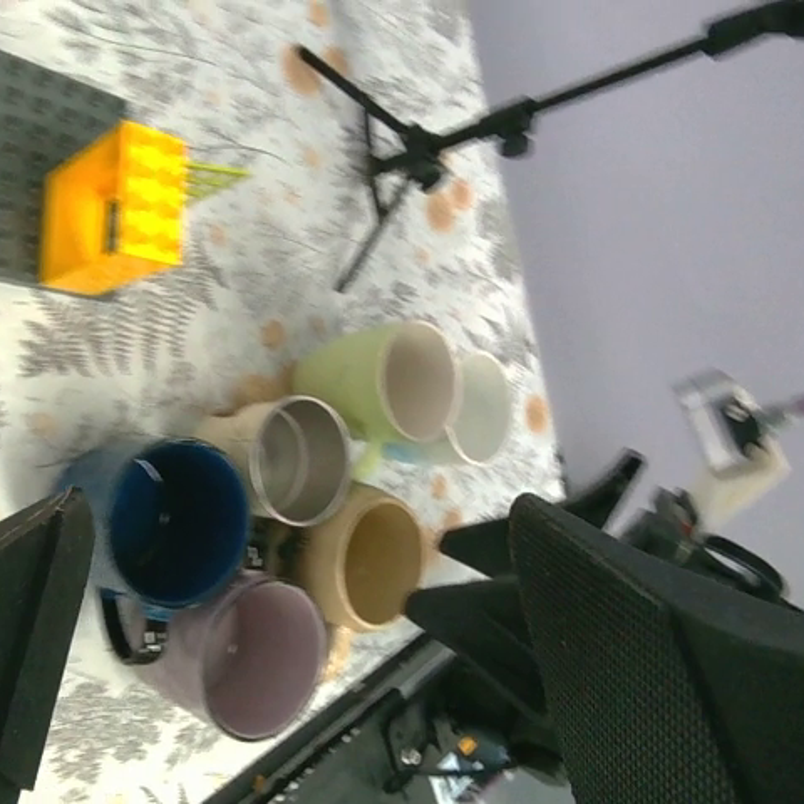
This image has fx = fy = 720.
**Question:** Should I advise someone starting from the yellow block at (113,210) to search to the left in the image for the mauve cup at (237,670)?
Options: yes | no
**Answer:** no

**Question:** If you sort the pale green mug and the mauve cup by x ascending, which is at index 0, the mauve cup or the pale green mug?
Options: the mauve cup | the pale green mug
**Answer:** the mauve cup

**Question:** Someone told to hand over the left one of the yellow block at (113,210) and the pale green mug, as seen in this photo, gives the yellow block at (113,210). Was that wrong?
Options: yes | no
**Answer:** no

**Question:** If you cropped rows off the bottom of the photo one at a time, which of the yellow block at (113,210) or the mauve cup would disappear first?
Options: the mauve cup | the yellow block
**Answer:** the mauve cup

